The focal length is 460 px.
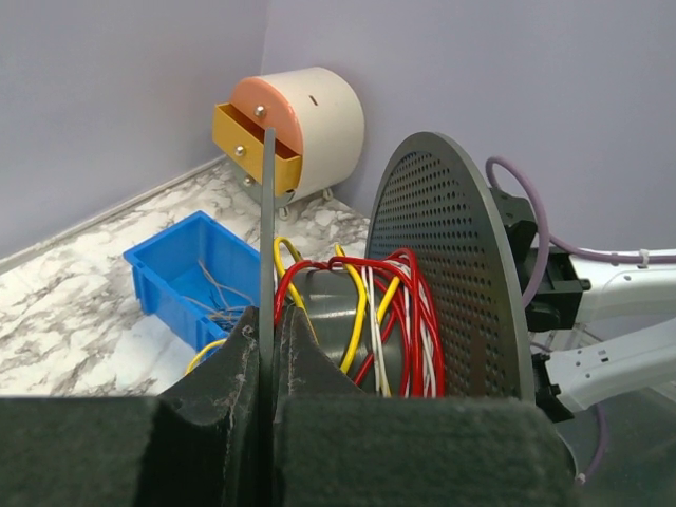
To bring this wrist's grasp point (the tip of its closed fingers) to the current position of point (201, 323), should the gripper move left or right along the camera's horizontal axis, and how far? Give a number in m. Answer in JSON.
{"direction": "left", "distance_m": 0.161}

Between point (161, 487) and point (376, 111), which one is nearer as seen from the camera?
point (161, 487)

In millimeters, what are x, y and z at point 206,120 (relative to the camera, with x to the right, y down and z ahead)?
(-282, -283, 958)

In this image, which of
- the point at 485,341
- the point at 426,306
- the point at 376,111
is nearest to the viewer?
the point at 485,341

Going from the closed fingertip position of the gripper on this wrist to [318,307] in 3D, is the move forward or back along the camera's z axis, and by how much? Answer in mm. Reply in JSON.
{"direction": "forward", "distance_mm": 22}

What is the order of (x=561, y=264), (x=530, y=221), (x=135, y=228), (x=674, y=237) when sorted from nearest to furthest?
(x=530, y=221) → (x=561, y=264) → (x=674, y=237) → (x=135, y=228)

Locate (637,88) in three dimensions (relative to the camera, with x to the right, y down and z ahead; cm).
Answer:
(40.9, -22.7, 66.2)

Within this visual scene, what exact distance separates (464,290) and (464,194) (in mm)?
30

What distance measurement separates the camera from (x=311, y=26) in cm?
90.2

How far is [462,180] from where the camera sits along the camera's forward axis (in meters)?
0.151

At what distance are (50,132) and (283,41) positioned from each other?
0.505 metres

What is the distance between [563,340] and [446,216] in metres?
0.814

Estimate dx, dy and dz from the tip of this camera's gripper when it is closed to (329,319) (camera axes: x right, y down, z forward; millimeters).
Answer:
(17, 4, 19)

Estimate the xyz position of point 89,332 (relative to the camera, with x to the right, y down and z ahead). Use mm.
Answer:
(-377, 119, 659)

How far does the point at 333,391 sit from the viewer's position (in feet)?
0.262

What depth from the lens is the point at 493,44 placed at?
736 mm

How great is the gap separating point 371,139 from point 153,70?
436 mm

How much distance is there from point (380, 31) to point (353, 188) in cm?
33.3

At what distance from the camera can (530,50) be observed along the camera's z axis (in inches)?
27.99

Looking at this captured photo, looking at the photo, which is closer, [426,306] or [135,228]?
[426,306]

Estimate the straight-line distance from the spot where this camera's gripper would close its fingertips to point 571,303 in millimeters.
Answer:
392

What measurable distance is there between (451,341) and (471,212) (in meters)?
0.041

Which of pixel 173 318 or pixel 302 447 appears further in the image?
pixel 173 318

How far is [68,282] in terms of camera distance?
0.715 metres

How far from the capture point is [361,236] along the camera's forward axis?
0.952 m

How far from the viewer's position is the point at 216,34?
853mm

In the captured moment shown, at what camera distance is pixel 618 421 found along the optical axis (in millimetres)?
761
